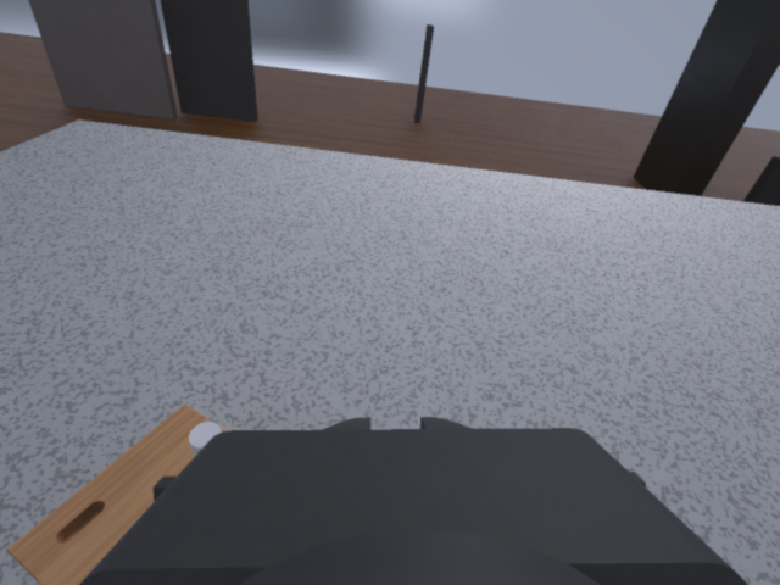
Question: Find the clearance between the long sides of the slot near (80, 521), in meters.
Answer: 0.006

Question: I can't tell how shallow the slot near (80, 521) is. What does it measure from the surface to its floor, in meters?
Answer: 0.007

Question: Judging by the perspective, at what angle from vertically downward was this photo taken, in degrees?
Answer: 53

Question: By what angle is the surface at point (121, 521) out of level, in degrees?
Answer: 0

